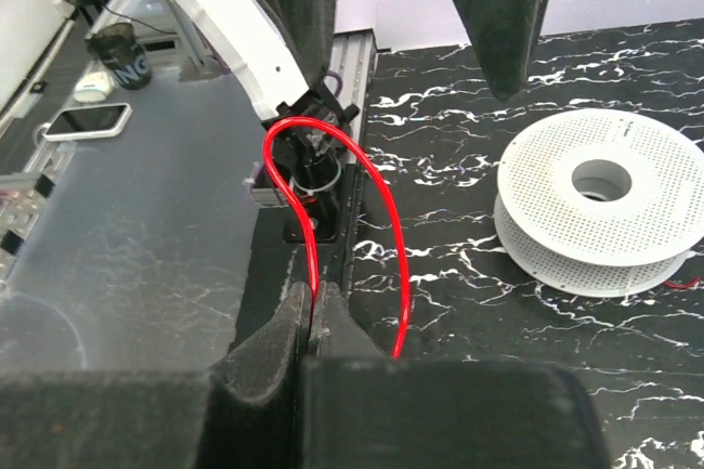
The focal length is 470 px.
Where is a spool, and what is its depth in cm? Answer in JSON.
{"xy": [592, 236], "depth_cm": 43.5}
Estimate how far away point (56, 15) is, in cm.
257.5
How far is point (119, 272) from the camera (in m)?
0.629
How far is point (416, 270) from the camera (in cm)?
53.3
